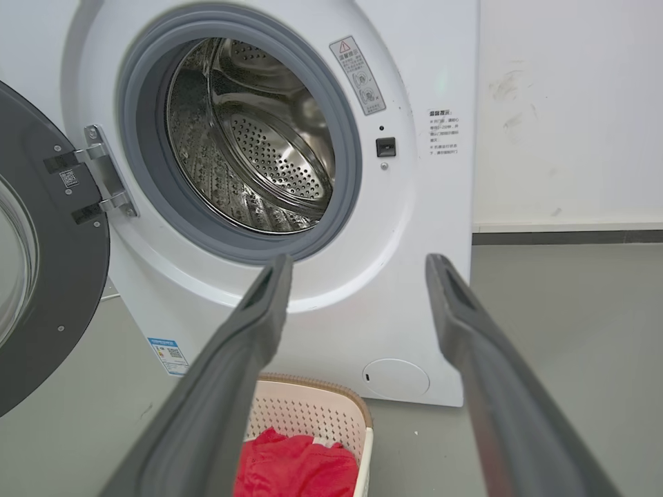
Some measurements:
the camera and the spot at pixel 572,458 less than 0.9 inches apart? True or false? False.
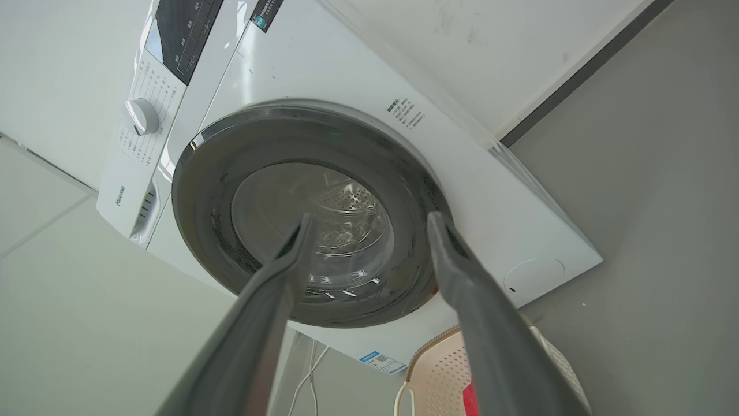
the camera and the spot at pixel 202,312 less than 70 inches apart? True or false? True.
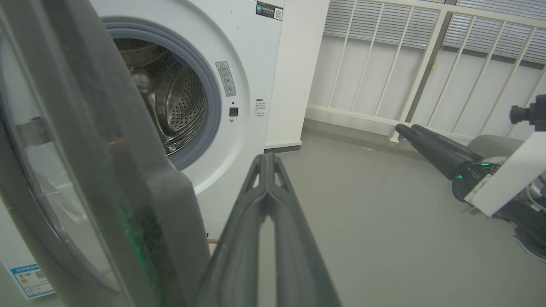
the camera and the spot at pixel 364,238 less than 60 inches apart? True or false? True.
